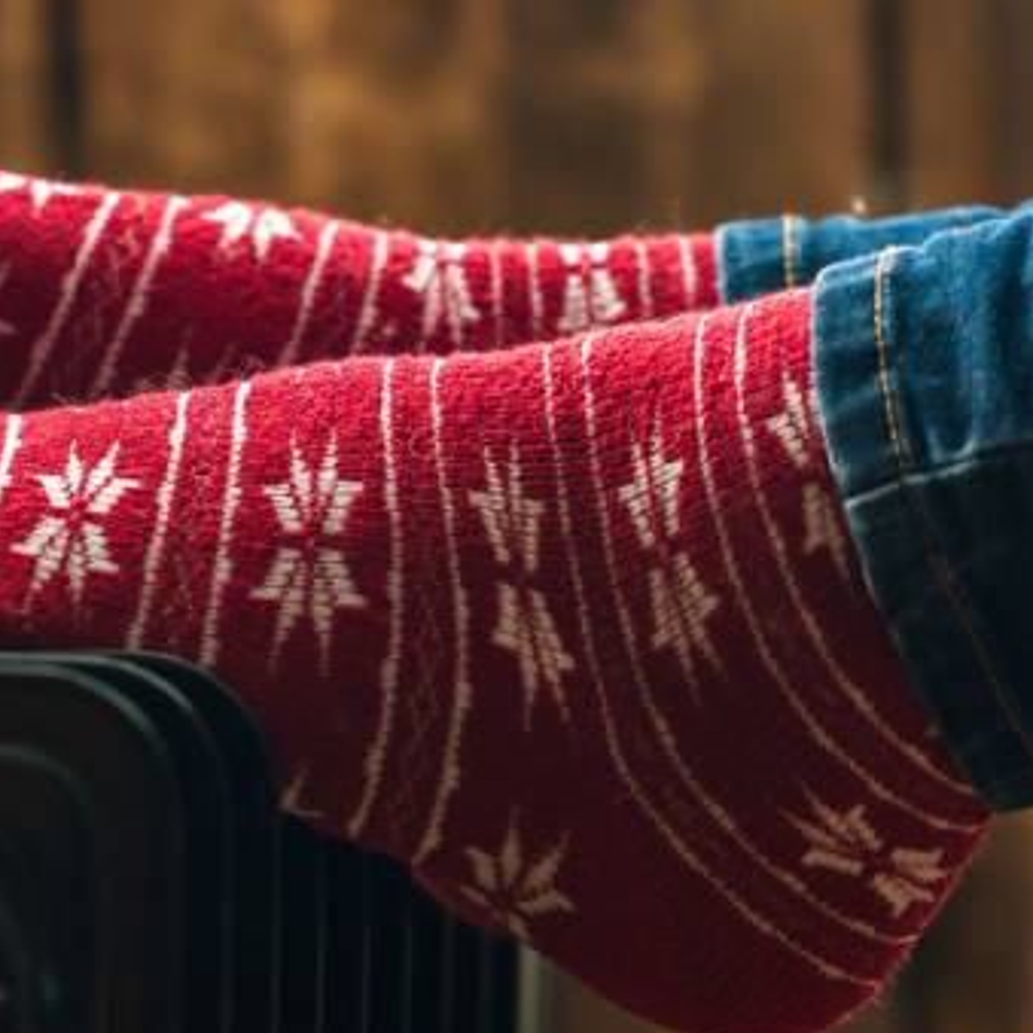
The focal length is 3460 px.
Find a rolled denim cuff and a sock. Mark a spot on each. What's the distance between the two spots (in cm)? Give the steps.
Rolled denim cuff: pixel (912, 543), depth ≈ 57.7 cm
Sock: pixel (415, 623), depth ≈ 60.1 cm
Difference across the image ≈ 8.1 cm
Depth difference = 60.1 - 57.7 = 2.4 cm
Distance = √(difference across the image² + depth difference²) = √(8.1² + 2.4²) = 8.4 cm
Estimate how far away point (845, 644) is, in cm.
59.0
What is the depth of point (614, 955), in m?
0.65
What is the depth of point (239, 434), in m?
0.61
